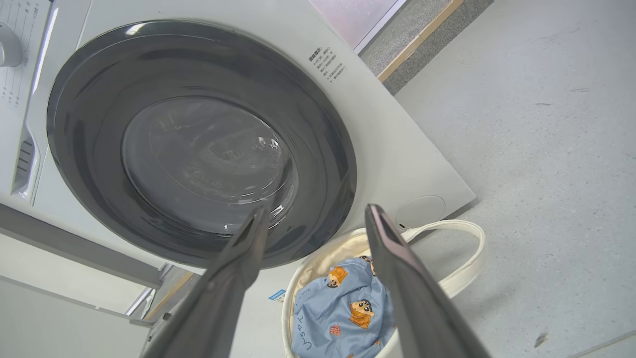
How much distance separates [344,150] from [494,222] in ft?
1.253

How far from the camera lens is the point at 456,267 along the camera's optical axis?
509 millimetres

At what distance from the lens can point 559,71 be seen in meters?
0.570

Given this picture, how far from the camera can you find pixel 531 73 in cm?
62.6

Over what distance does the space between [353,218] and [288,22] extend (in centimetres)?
37.6

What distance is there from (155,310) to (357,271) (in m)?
2.012

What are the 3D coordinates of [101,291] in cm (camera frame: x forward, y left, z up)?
(201.4, 184.9, -98.2)

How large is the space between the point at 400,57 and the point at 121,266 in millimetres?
2358

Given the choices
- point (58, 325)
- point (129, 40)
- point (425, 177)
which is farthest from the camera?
point (58, 325)

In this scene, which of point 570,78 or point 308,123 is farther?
point 570,78

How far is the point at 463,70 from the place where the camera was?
81.9cm

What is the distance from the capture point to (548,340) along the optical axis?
0.348 meters

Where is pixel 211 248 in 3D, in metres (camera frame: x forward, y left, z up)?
(0.520, 0.224, -0.152)

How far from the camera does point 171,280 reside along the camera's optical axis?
1816 millimetres

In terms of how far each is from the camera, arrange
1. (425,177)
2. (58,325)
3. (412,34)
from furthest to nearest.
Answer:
(58,325), (412,34), (425,177)

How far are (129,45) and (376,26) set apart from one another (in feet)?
3.891

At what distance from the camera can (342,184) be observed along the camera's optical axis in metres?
0.414

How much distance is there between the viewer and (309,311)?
0.449 meters

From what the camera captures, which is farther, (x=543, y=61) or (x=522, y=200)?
(x=543, y=61)

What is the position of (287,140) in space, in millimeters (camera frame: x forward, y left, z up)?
(386, 46, 58)

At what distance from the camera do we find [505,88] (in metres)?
0.663

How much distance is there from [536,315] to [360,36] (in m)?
1.249

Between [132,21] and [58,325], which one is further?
[58,325]
